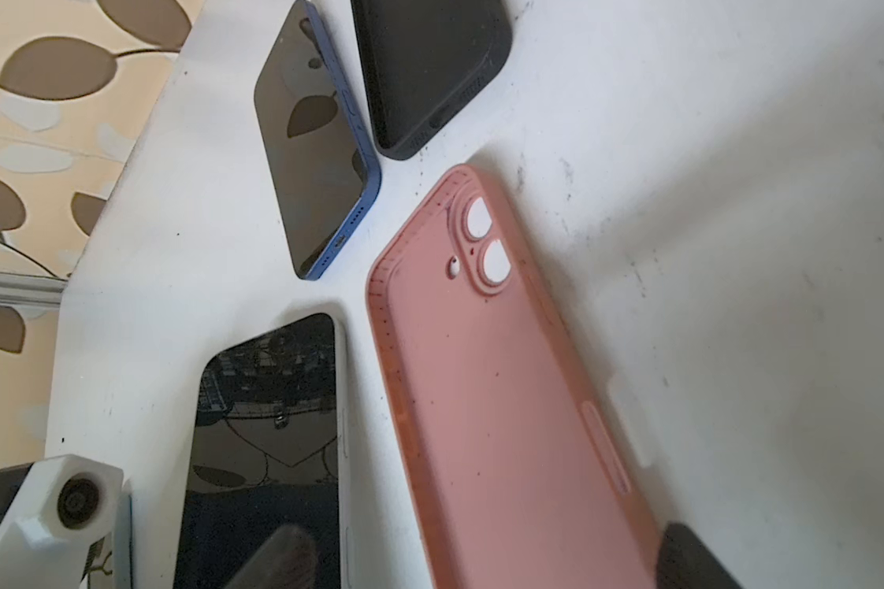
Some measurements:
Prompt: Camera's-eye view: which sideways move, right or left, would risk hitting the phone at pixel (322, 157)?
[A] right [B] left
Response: [B]

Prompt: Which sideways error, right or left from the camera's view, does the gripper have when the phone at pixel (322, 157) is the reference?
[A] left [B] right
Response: [B]

